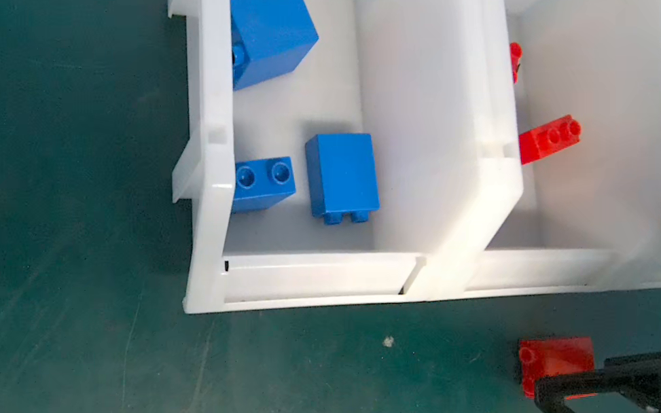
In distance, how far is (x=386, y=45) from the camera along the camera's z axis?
249 millimetres

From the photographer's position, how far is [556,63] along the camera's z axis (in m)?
0.307

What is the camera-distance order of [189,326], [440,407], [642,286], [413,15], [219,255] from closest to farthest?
[219,255]
[189,326]
[413,15]
[440,407]
[642,286]

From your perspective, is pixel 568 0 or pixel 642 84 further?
pixel 568 0

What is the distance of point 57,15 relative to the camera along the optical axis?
0.653ft

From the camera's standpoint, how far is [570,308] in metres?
0.318

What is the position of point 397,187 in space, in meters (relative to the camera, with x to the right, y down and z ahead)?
(0.030, -0.008, 0.241)

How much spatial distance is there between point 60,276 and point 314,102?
0.505ft

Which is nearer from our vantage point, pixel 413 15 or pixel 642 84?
pixel 413 15

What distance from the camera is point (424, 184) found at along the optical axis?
8.82 inches

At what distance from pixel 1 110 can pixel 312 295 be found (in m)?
0.161

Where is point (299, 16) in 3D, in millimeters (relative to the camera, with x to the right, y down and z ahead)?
(-17, -83, 221)

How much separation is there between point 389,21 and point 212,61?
12.5 cm

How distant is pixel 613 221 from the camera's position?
27.8 centimetres

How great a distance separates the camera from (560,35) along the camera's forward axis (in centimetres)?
30.5

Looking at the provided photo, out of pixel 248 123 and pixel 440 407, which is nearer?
pixel 248 123

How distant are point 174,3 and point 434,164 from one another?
0.143 meters

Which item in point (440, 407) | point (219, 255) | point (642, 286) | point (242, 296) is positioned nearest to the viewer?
point (219, 255)

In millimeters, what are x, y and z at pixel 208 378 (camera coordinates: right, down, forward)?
(-59, 77, 208)

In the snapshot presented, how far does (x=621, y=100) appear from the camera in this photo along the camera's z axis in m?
0.276

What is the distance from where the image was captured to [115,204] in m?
0.199

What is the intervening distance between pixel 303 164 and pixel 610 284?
179 millimetres

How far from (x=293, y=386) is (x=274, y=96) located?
14.0 centimetres
